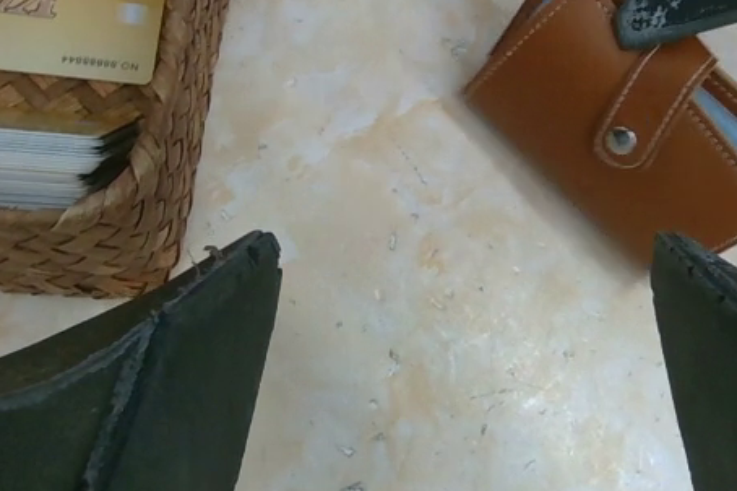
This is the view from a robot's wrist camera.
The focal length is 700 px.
### Is a small rightward camera yaw a good way to centre the card holder at (x=635, y=126)?
yes

### Which way, left or right, should the card holder at (x=635, y=126) be pushed, as seen from the camera, to bring it to the middle of the picture?
left

